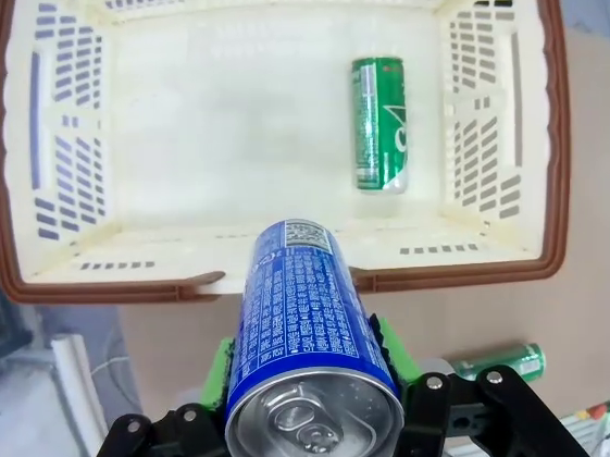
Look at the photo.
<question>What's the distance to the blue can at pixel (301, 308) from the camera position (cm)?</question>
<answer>about 12.3 centimeters</answer>
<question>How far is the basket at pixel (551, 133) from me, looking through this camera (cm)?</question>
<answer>about 21.4 centimeters</answer>
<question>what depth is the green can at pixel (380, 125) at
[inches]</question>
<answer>about 13.8 inches</answer>
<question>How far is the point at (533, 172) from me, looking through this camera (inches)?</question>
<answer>about 9.5 inches</answer>
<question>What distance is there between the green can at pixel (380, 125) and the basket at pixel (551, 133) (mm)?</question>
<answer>about 166 millimeters</answer>
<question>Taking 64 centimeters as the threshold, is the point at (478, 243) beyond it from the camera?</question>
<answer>nope</answer>
